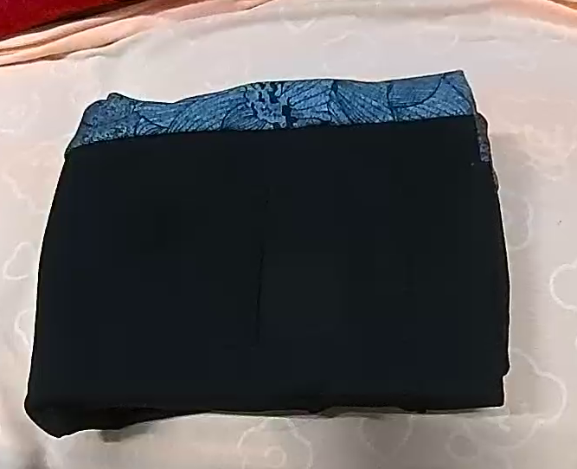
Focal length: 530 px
Compute the depth of pixel (254, 124) in camera coordinates.
A: 0.316 m
B: 0.151 m
A: 0.316 m
Which is nearer to us in this shot, pixel (9, 263) or pixel (439, 417)?
A: pixel (9, 263)
B: pixel (439, 417)
B: pixel (439, 417)
Tell me how far into the scene pixel (407, 260) sits, measured from the camera.
A: 0.417 m
B: 0.278 m
B: 0.278 m
